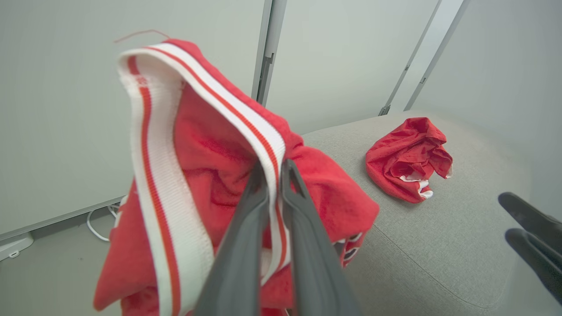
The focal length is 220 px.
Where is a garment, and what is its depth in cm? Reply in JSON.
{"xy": [406, 159], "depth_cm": 43.8}
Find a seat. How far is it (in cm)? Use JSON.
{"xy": [439, 237], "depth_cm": 38.7}
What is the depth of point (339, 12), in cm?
76.9
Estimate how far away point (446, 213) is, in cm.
43.6
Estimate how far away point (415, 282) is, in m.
0.354
